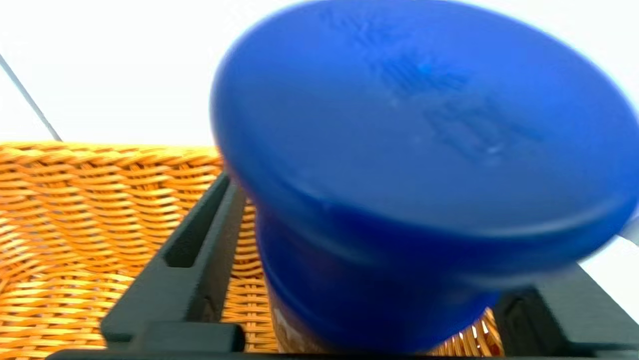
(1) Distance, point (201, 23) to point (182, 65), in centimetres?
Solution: 2.2 centimetres
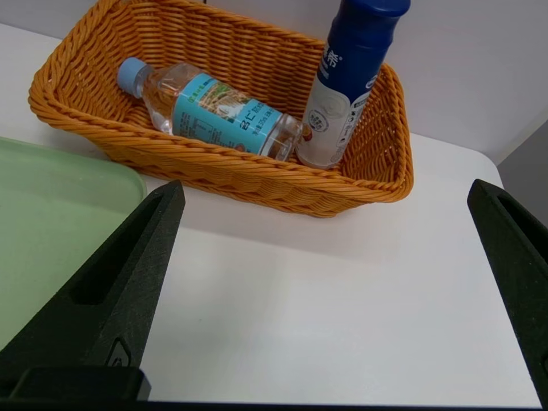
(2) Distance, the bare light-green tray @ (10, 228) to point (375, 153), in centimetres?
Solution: 30.8 centimetres
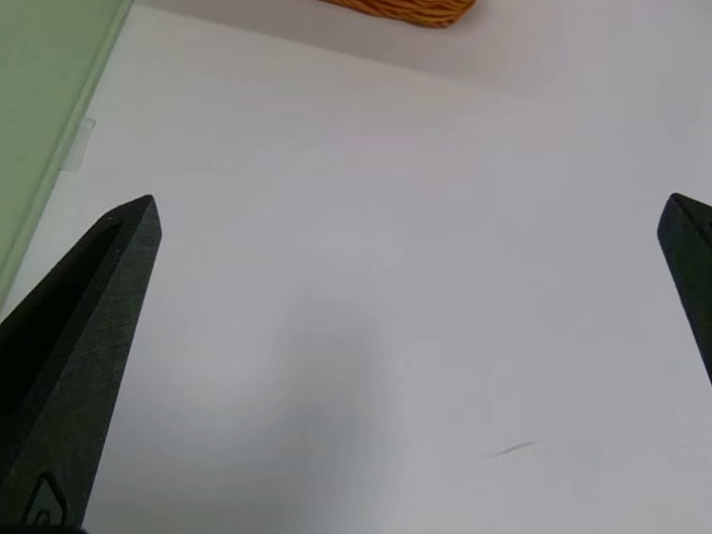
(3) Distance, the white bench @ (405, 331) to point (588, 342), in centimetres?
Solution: 8.5 centimetres
